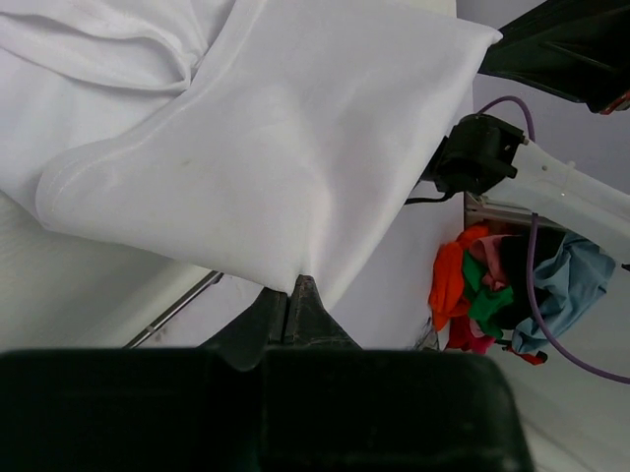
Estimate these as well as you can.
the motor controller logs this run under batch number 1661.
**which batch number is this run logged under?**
it's logged under batch number 1661.

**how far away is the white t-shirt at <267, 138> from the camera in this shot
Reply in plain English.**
About 22.5 cm.

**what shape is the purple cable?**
long, thin and curved

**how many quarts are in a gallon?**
4 quarts

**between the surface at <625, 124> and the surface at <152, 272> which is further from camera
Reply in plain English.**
The surface at <625, 124> is farther.

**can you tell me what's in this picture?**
a black gripper is holding up a white piece of fabric, with another robot arm on the right and a pile of colorful clothes below.

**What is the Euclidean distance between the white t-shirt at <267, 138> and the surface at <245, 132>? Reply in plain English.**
1.4 cm

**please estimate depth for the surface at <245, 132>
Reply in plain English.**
Roughly 22.8 cm from the viewpoint.

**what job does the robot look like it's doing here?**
handling laundry

